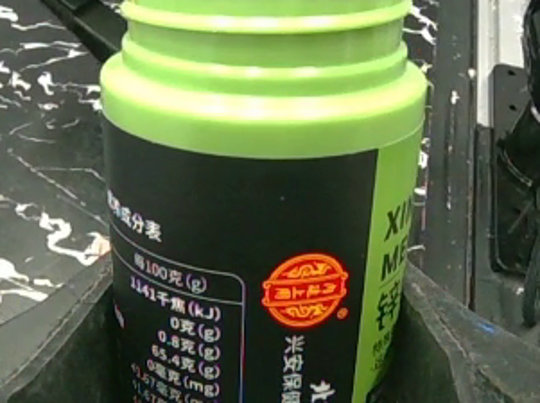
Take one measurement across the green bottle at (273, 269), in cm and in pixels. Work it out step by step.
Physical size: about 4.4 cm
Endpoints: (114, 266), (403, 273)
Size in the image = sqrt((403 - 114)^2 + (273 - 266)^2) = 289 px
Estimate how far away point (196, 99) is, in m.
0.088
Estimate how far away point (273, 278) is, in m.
0.095
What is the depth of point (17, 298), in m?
0.410
